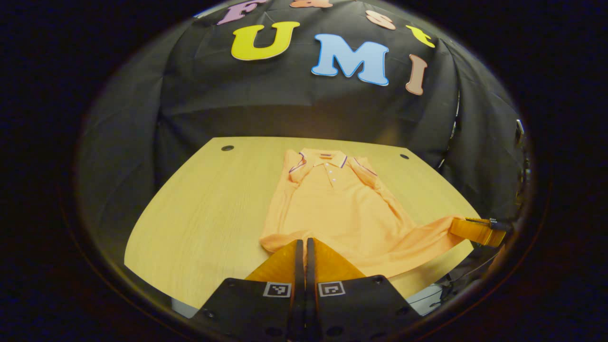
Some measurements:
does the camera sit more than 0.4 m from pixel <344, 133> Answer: yes
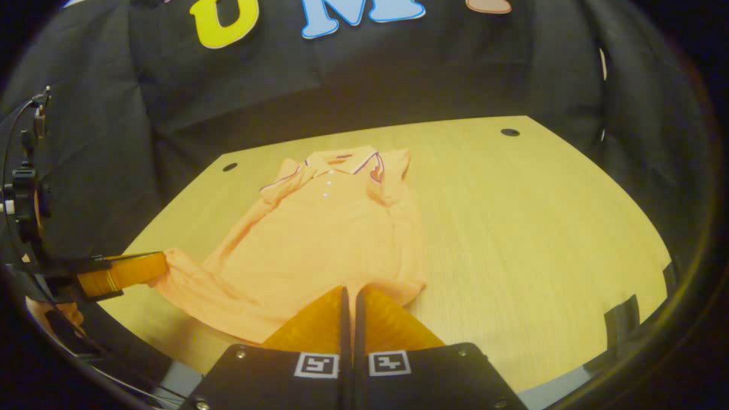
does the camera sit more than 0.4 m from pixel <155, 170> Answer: yes
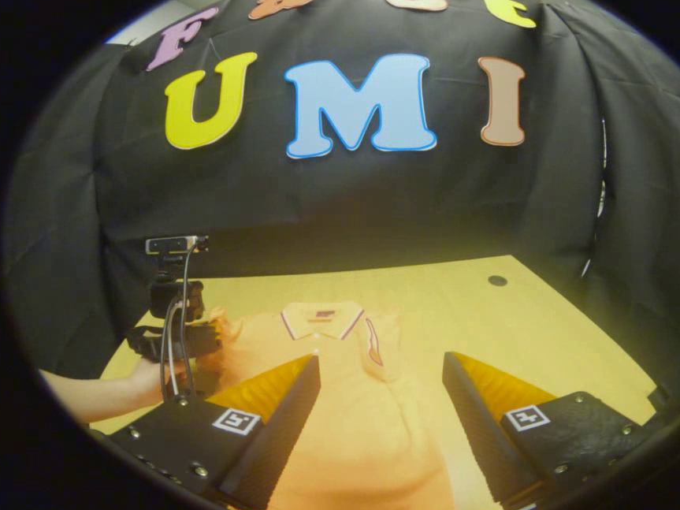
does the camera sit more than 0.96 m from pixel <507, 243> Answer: no
